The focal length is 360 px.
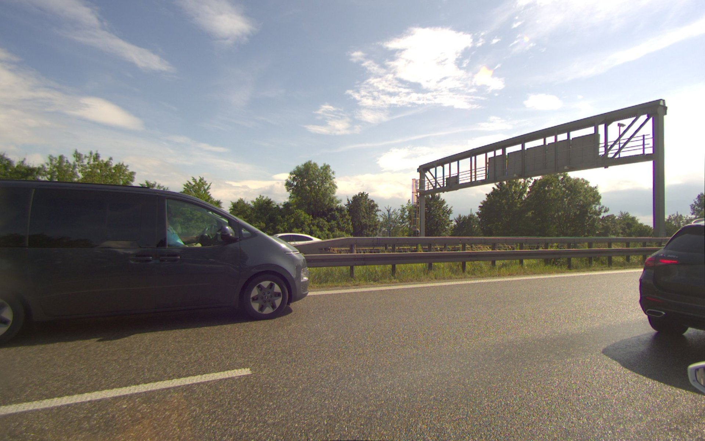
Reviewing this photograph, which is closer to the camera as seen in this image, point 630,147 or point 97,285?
point 97,285

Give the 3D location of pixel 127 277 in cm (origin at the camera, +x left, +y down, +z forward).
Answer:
(303, 69, 482)

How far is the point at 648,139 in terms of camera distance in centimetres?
1885

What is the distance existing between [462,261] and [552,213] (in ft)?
176

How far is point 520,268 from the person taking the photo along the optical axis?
1193cm

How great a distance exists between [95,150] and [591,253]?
3539 centimetres

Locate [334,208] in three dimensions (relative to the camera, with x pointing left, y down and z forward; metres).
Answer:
(2.18, -1.45, 38.02)

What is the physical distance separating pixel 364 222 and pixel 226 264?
4617cm

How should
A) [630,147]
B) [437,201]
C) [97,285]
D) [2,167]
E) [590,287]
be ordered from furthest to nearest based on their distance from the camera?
[437,201]
[2,167]
[630,147]
[590,287]
[97,285]

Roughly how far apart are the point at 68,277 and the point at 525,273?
36.5 feet

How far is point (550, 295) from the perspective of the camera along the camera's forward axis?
25.0 ft

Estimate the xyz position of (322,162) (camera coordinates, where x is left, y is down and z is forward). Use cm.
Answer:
(351, -627, 3866)

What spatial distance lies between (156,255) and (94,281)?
0.77m

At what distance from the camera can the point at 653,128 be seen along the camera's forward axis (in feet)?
61.5

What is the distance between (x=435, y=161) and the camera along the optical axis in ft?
115

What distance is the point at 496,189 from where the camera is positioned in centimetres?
4780

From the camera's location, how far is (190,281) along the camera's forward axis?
513cm

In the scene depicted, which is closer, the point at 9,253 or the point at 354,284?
the point at 9,253

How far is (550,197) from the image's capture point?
47582 mm

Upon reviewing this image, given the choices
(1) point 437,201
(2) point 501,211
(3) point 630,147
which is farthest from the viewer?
(1) point 437,201

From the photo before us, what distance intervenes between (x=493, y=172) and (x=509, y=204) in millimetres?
21103

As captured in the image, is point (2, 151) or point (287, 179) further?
point (287, 179)

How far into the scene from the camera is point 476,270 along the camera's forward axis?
11.2 metres
